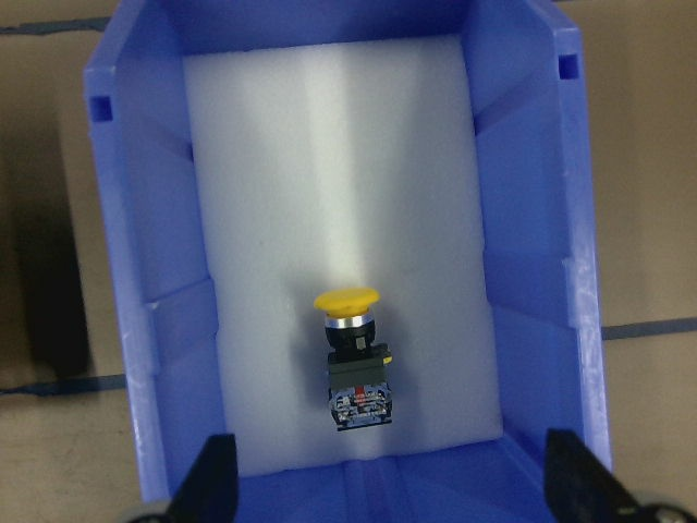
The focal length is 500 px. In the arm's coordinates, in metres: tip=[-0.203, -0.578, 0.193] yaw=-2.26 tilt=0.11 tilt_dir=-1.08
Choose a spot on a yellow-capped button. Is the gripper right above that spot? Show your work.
Yellow-capped button: pixel (352, 302)
Where the gripper would land: (363, 368)
Error right in the image ≈ -0.006 m
Error up in the image ≈ 0.038 m
Image right, in the arm's axes = (cos(yaw), sin(yaw)) = (cos(-2.26), sin(-2.26)) = (-0.636, -0.772)
Image up, in the arm's axes = (-sin(yaw), cos(yaw)) = (0.772, -0.636)
Move = error right * image right + error up * image up = -0.006 * (-0.636, -0.772) + 0.038 * (0.772, -0.636) = (0.033, -0.020) m
Goal = tip + move = (-0.203, -0.578) + (0.033, -0.020) = (-0.170, -0.598) m
Distance to move = sqrt(0.033^2 + (-0.020)^2) = 0.039 m
Lined up (within 0.02 m)? 0.039 >= 0.02, so no
